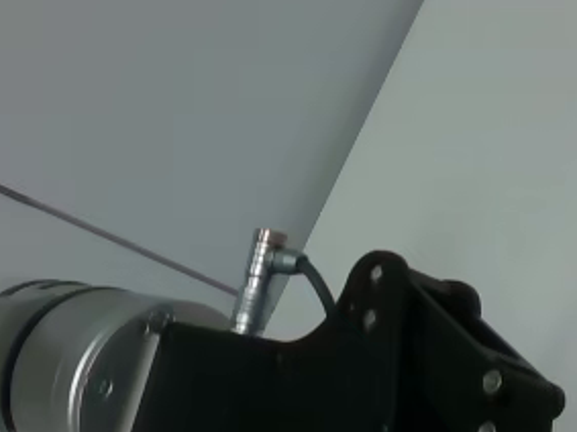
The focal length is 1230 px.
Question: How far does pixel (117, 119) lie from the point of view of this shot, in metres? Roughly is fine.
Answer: 0.78 metres.

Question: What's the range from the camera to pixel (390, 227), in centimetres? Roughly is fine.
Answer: 70 centimetres.

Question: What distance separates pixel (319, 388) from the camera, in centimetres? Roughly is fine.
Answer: 26 centimetres.

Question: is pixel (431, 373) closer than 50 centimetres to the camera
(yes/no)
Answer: Yes.

